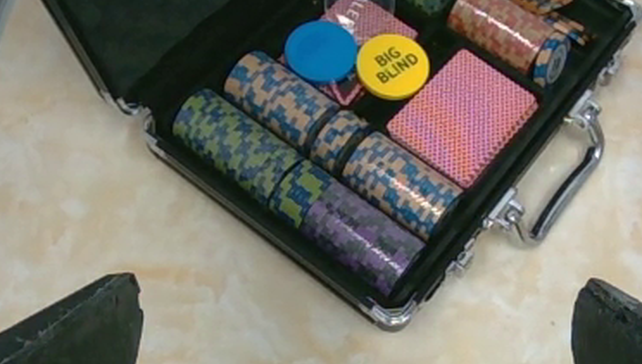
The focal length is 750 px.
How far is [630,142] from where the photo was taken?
514 mm

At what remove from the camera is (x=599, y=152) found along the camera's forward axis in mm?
496

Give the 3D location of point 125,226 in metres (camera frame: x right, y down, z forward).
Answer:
(-0.126, 0.029, 0.483)

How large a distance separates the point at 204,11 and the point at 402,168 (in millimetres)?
171

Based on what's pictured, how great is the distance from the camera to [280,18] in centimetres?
52.2

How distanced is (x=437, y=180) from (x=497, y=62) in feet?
0.388

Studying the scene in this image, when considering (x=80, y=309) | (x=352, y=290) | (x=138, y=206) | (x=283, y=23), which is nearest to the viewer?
(x=80, y=309)

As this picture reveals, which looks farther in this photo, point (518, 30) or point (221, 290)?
point (518, 30)

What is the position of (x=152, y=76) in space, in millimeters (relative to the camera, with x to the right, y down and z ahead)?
(-107, -67, 482)

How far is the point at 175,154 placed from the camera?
0.467m

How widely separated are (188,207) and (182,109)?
6.4 centimetres

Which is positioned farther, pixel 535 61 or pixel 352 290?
pixel 535 61

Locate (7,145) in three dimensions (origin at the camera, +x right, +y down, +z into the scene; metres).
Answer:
(-0.212, -0.024, 0.512)

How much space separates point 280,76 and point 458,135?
0.122m

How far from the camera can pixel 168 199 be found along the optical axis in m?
0.493

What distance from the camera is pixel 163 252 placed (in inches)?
18.72

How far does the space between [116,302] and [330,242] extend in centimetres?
30.4

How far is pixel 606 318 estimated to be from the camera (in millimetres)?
125

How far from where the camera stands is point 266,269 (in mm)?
469

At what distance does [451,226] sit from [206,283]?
15.5 centimetres

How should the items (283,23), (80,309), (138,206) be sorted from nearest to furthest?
(80,309)
(138,206)
(283,23)

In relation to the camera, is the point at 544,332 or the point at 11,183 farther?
the point at 11,183

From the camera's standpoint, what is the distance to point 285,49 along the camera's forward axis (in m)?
0.517
